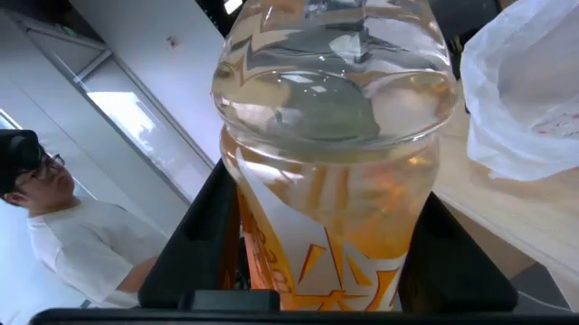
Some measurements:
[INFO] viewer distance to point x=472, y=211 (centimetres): 40.5
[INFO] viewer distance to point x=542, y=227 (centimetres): 32.6
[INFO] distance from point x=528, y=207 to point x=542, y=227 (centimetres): 3.4
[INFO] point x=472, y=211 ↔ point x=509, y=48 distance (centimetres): 32.7
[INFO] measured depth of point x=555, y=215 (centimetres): 32.7
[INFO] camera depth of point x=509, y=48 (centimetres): 52.3
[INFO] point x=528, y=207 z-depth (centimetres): 35.4
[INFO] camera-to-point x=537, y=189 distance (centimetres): 36.4
